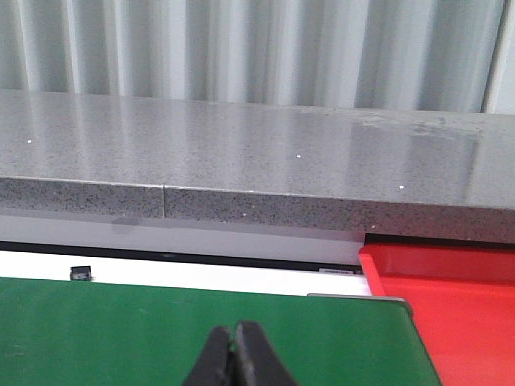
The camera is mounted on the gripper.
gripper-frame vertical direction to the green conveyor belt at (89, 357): down
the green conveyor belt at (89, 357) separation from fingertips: 21.9 cm
